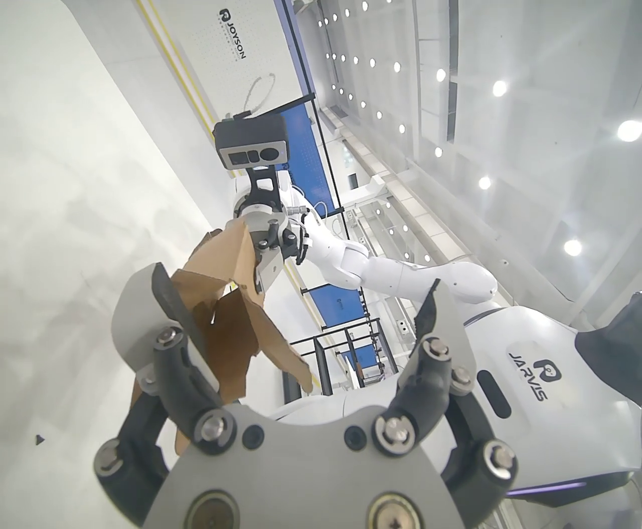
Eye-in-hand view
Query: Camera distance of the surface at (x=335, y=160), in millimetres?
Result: Close to 6368 mm.
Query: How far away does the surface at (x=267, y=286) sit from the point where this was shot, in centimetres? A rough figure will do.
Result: 21 cm from the camera.
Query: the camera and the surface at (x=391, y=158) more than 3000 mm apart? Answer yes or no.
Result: Yes.
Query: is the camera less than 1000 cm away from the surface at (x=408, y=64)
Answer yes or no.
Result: Yes.
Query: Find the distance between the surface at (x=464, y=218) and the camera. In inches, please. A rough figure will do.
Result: Approximately 190 in.
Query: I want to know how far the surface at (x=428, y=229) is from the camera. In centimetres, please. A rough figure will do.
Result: It's about 550 cm away.
